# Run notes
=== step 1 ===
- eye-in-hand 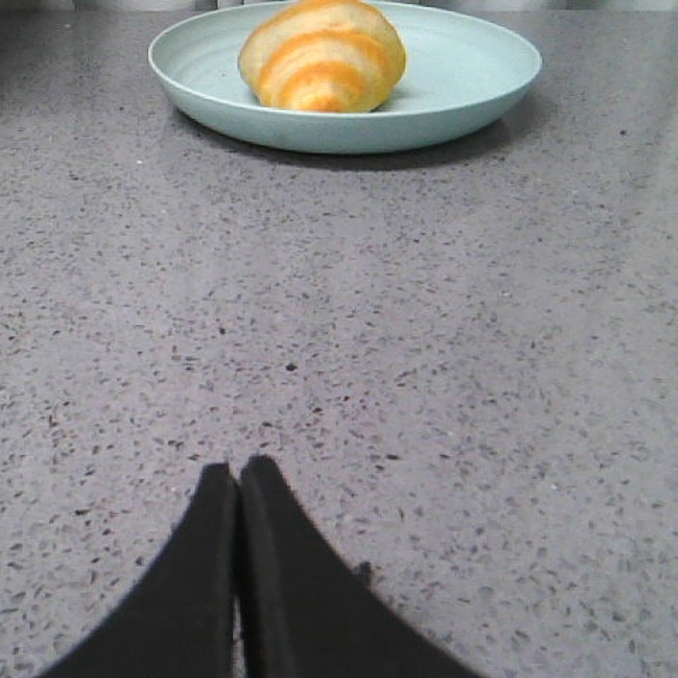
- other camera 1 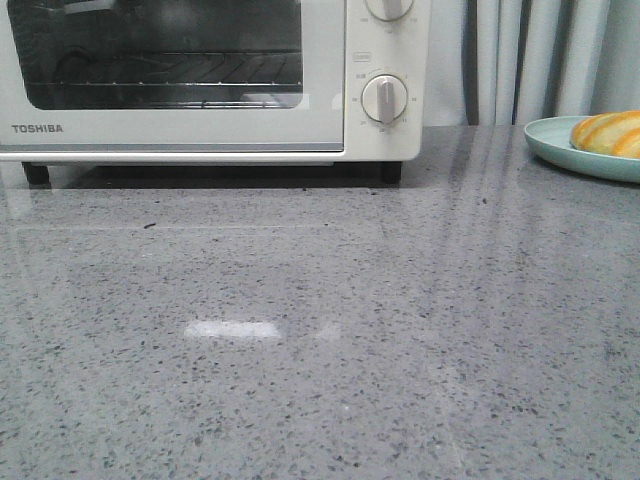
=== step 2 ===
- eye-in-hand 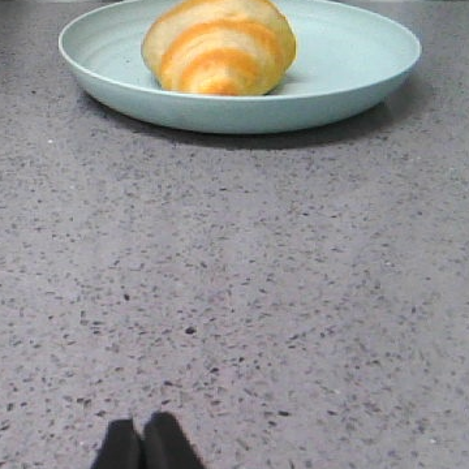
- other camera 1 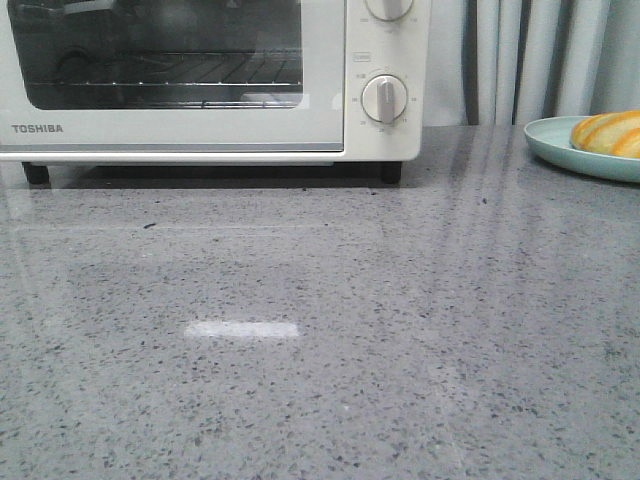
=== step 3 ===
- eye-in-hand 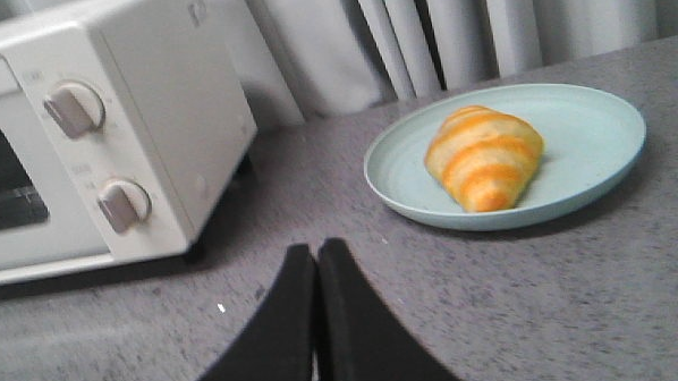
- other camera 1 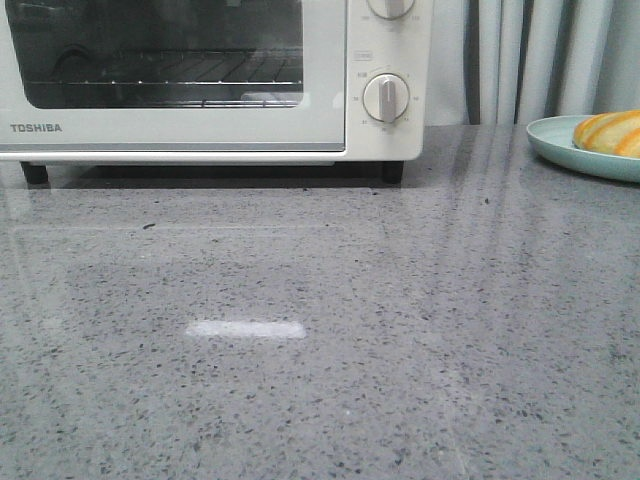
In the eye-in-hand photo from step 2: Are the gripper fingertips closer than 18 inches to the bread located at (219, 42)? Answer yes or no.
yes
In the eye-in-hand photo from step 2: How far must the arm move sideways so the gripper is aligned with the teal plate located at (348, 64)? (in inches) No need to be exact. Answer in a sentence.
Taken left-right from the claw, the teal plate located at (348, 64) is located 5 inches right.
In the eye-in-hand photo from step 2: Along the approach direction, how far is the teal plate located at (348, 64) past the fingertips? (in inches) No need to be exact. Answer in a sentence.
The forward offset of the teal plate located at (348, 64) from the gripper's fingertips along the approach axis is 12 inches.
